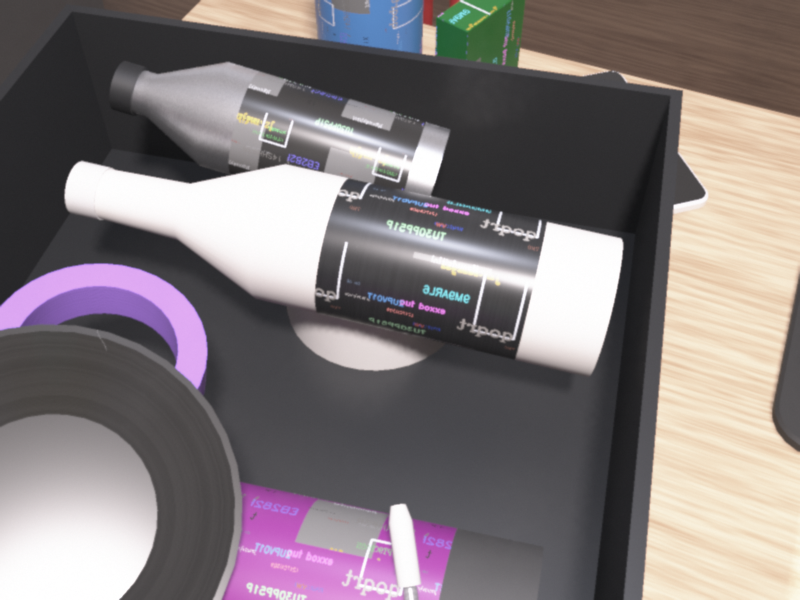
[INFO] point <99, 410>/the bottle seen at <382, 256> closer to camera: point <99, 410>
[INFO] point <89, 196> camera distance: 54.2 cm
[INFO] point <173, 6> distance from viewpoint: 222.1 cm
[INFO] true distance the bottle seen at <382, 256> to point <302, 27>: 40.5 cm
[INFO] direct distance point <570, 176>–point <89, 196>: 30.4 cm
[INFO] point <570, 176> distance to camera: 65.0 cm
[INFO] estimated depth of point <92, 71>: 68.0 cm
